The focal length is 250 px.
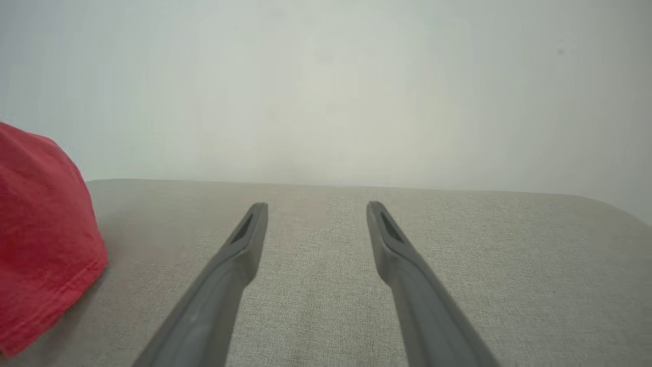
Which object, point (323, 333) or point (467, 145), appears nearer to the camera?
point (323, 333)

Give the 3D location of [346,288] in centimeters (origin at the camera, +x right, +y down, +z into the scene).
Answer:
(1.9, 10.1, 23.6)

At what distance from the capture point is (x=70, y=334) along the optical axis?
0.20 meters

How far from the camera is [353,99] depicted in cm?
48.8

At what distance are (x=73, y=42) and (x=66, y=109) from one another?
0.701 feet

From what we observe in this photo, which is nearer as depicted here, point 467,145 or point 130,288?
point 130,288

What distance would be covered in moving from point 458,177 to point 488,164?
60 millimetres

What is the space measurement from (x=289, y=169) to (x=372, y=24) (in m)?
0.34

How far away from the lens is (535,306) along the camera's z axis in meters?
0.21

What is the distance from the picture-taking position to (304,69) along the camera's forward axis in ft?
1.57

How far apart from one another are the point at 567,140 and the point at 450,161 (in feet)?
0.66

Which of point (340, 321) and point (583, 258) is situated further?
point (583, 258)

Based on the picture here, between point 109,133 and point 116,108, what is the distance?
0.10 m

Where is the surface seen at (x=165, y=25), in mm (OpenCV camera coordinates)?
(-323, -315, 490)

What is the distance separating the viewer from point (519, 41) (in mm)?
385

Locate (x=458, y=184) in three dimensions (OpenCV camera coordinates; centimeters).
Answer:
(28.0, 0.5, 52.6)

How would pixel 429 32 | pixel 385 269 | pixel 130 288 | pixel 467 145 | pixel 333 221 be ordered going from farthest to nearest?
1. pixel 467 145
2. pixel 429 32
3. pixel 333 221
4. pixel 130 288
5. pixel 385 269

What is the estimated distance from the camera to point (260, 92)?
517 mm

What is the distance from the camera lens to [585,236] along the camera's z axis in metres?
0.29

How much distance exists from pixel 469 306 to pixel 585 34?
0.46 m

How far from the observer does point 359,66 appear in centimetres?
45.5

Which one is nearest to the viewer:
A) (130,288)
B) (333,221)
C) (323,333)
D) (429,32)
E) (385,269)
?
(385,269)

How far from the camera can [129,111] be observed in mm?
619
